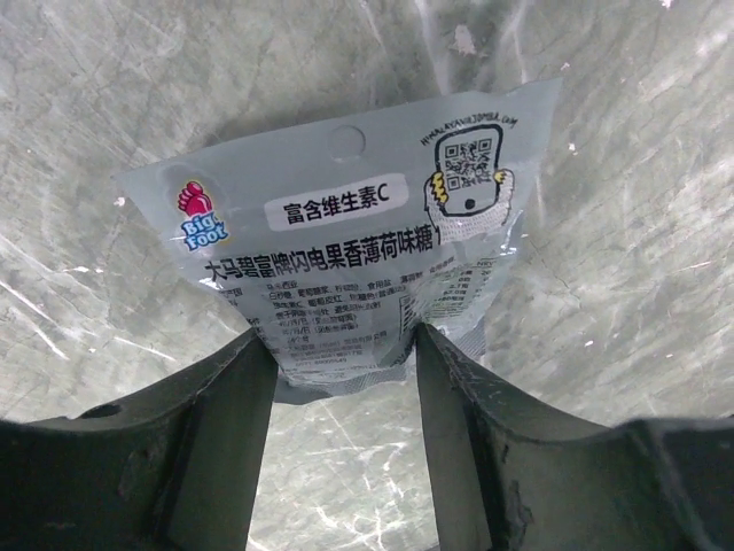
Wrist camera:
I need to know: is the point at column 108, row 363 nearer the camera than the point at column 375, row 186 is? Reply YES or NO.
NO

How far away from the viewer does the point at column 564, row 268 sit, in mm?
154 mm

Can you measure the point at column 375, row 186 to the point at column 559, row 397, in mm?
153 mm

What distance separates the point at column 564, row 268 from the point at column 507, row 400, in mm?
84 mm

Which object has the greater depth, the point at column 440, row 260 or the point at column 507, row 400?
The point at column 440, row 260

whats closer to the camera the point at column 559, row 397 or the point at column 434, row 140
The point at column 434, row 140

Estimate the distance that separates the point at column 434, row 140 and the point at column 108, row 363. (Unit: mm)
130 mm

